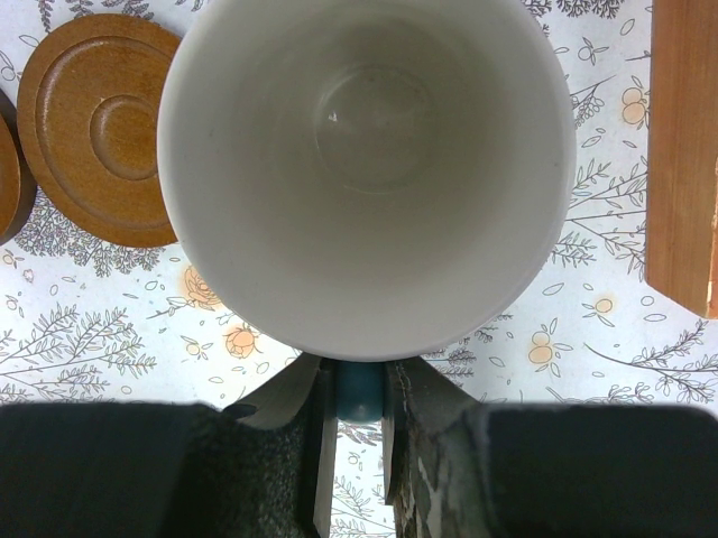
I want to know how far the light blue cup @ column 359, row 168 is from the camera. Give it in inches. -> Roughly 6 in
The surface at column 525, row 510 is how far from the camera? Give it in inches. -> Roughly 1 in
The surface at column 608, row 90 vs the surface at column 213, row 265, which is nearer the lens? -> The surface at column 213, row 265
